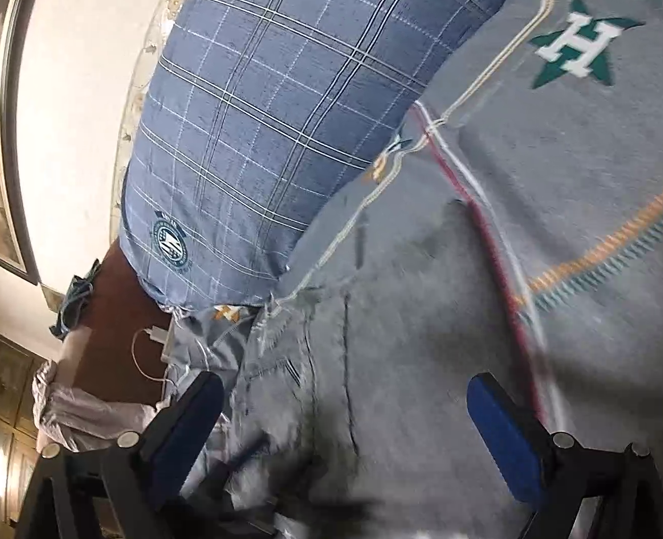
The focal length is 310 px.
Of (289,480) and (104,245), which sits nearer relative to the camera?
(289,480)

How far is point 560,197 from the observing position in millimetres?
129

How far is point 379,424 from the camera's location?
17.8cm

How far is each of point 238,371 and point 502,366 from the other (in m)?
0.583

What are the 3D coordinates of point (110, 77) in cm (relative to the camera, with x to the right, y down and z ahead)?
(-63.7, -55.7, 60.5)

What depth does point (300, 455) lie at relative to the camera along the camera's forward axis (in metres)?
0.246

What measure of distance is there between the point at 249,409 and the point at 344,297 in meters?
0.205

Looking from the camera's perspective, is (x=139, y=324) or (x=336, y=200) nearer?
(x=336, y=200)

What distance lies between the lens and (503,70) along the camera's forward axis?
0.193 m

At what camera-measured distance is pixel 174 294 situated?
776 mm

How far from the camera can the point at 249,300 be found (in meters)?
0.716

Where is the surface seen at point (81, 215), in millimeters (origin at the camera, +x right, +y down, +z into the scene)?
(-1031, -233, 977)

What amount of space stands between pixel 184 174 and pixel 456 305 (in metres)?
0.578

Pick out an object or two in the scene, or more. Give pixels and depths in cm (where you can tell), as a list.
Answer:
- pants (336, 383): 22.6 cm
- bed (616, 179)
- pillow (296, 93): 41.5 cm

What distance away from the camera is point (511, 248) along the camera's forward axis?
0.483 feet

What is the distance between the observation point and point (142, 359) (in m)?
0.766

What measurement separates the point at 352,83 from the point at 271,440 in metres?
0.467

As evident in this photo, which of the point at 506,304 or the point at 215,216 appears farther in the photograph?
the point at 215,216
